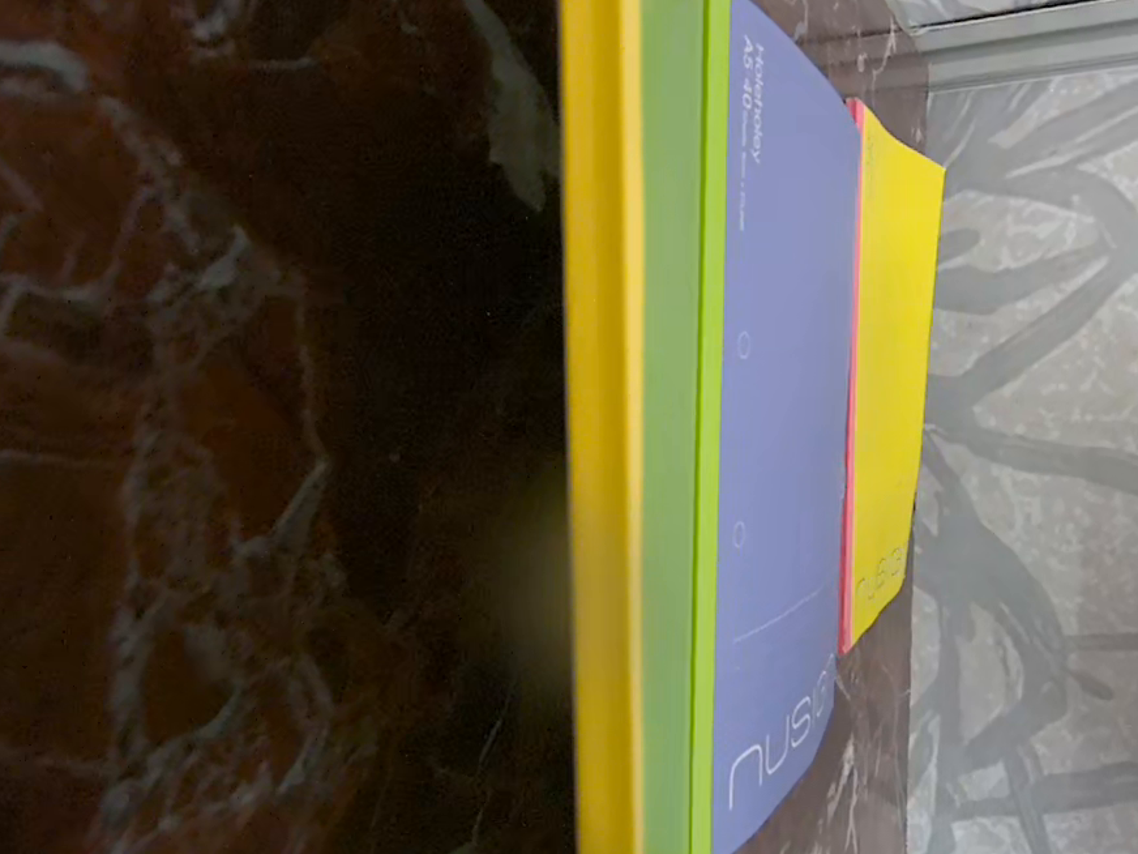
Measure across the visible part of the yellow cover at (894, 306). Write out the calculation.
Physical size ≈ 21.0 cm
Opposite edges: (889, 600), (898, 140)
Size in pixels = √((898 - 889)² + (600 - 140)²) = 460 px
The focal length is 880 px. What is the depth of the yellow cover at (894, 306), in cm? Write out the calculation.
Depth = focal length · physical size / size in pixels = 880 · 21.0 / 460 = 40.2 cm
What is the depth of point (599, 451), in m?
0.068
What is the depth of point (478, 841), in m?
0.151
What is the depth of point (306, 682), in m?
0.115
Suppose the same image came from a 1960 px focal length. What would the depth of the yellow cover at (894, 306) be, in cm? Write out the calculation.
Depth = focal length · physical size / size in pixels = 1960 · 21.0 / 460 = 89.5 cm
